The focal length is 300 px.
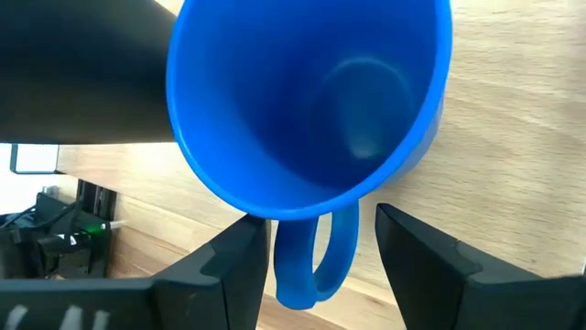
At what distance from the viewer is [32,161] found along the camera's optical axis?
0.911 feet

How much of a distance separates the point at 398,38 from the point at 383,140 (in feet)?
0.151

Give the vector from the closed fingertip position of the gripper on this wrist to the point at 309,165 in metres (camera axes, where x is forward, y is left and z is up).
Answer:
(0.026, 0.005, 0.019)

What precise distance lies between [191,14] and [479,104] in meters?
0.128

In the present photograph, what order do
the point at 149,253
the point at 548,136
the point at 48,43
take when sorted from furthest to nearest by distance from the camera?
the point at 149,253
the point at 548,136
the point at 48,43

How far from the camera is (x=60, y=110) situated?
0.095 metres

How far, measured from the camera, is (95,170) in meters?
0.265

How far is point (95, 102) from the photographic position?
0.103 metres

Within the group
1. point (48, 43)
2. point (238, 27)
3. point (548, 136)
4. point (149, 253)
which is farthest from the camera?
point (149, 253)

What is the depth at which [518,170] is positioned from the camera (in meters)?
0.131

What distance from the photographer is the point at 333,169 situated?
14.2 centimetres

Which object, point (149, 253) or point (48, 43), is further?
point (149, 253)

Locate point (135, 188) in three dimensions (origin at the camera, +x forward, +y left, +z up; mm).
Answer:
(241, 133, -19)

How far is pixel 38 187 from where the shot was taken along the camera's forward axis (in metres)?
0.574

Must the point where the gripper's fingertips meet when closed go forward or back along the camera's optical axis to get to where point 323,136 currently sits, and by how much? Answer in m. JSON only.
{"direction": "forward", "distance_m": 0.040}

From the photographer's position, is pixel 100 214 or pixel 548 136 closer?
pixel 548 136

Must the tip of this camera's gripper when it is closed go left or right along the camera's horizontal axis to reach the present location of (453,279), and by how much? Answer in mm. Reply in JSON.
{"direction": "right", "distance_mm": 22}

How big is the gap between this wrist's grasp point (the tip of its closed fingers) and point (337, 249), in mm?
24

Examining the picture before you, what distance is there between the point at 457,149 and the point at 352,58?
6.7 centimetres

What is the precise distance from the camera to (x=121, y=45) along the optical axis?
0.103 meters

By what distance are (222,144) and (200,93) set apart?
0.018 m

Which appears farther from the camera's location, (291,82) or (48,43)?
(291,82)

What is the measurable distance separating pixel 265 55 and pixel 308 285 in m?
0.089

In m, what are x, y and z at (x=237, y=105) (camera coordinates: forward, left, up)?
(0.116, 0.023, 0.023)

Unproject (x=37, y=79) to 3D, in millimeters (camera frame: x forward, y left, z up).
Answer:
(84, 75, 25)

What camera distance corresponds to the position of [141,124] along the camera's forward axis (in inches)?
5.03

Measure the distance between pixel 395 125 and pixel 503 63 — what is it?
0.183 feet
